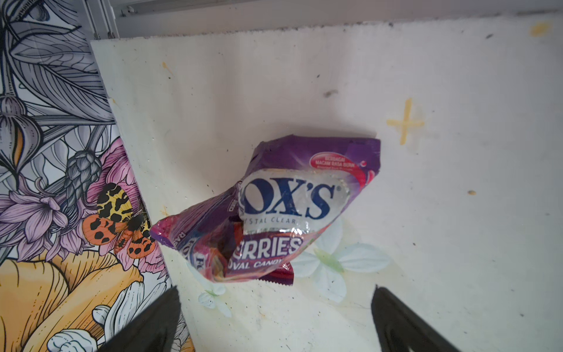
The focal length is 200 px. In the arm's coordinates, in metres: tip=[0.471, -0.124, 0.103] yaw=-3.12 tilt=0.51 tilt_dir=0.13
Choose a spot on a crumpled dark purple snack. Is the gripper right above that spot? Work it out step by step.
Crumpled dark purple snack: pixel (292, 207)
Where the gripper would land: (299, 250)
Error right in the image ~ -0.006 m
Error up in the image ~ 0.026 m
Image right, in the arm's axes = (cos(yaw), sin(yaw)) = (cos(-3.12), sin(-3.12)) = (-1.000, -0.022)
Image up, in the arm's axes = (-sin(yaw), cos(yaw)) = (0.022, -1.000)
Move = error right * image right + error up * image up = -0.006 * (-1.000, -0.022) + 0.026 * (0.022, -1.000) = (0.007, -0.026) m
New position = tip + move = (0.471, -0.124) + (0.007, -0.026) = (0.478, -0.150) m
Distance to move = sqrt(0.007**2 + (-0.026)**2) = 0.027 m
Lined up (within 0.02 m)? 0.027 >= 0.02, so no
